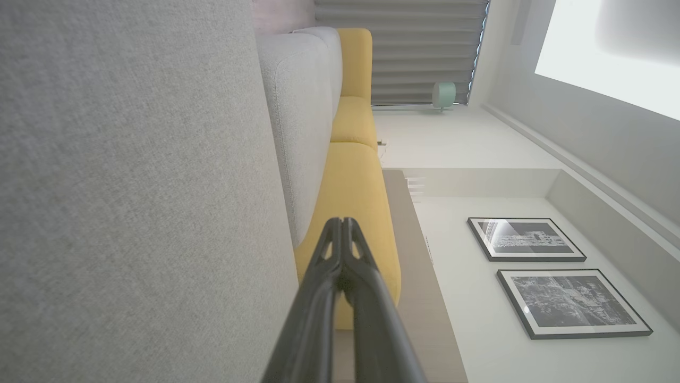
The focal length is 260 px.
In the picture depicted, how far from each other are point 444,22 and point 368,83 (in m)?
1.47

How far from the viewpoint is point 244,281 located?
281 mm

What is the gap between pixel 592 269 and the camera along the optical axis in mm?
1539

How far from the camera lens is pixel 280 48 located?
2.184 feet

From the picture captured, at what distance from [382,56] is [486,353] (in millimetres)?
3480

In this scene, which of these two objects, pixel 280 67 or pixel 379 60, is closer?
pixel 280 67

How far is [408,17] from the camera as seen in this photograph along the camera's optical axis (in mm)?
3156

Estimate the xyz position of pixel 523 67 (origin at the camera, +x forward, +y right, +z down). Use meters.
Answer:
(2.843, 2.069, -1.529)

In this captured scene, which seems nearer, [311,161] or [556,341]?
[311,161]

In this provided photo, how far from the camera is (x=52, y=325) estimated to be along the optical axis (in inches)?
4.20

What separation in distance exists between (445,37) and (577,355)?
3.53 metres

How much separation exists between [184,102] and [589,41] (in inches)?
123.82

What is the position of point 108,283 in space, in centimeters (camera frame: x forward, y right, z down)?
(13.2, -12.2, 4.2)

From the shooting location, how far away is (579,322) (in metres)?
1.27

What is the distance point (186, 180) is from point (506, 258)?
6.285 feet

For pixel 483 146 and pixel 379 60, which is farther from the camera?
pixel 379 60

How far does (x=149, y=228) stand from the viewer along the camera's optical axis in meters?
0.16

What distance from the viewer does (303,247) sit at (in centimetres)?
89.4

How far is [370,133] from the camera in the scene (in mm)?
1911

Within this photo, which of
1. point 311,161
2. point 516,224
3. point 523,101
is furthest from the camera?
point 523,101

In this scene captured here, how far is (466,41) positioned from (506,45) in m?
0.47

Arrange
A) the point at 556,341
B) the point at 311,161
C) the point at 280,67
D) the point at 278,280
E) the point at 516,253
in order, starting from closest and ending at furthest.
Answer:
the point at 278,280 → the point at 280,67 → the point at 311,161 → the point at 556,341 → the point at 516,253

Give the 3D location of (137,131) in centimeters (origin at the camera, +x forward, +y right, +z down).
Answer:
(14.6, -11.7, -4.1)
